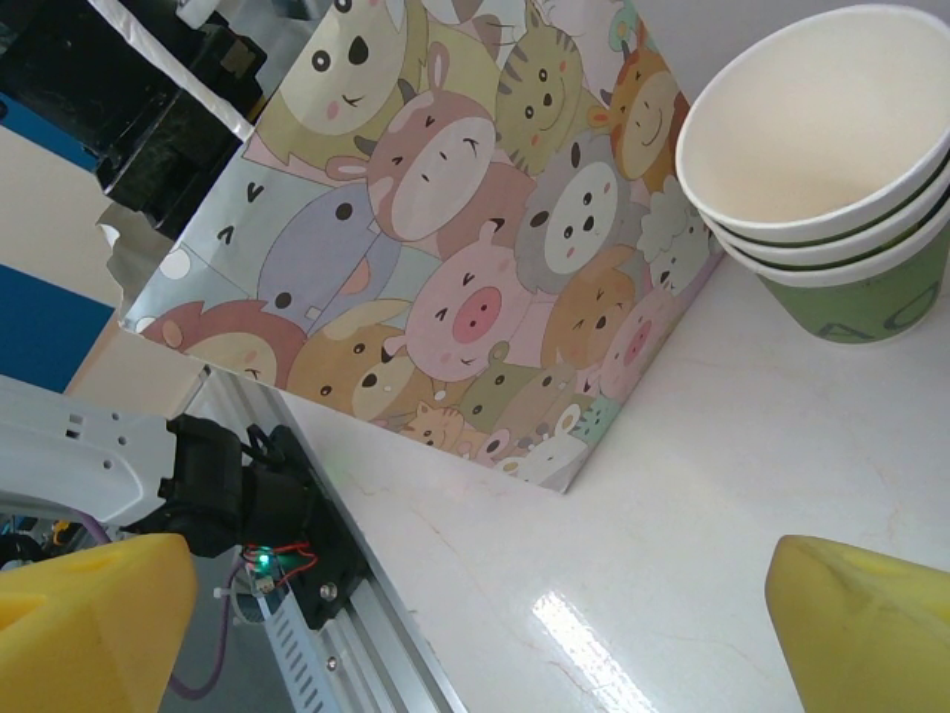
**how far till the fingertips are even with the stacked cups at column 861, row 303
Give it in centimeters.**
In the gripper's forward direction, the gap from the tips to the stacked cups at column 861, row 303 measures 15.3cm.

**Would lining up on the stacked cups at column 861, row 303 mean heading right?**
yes

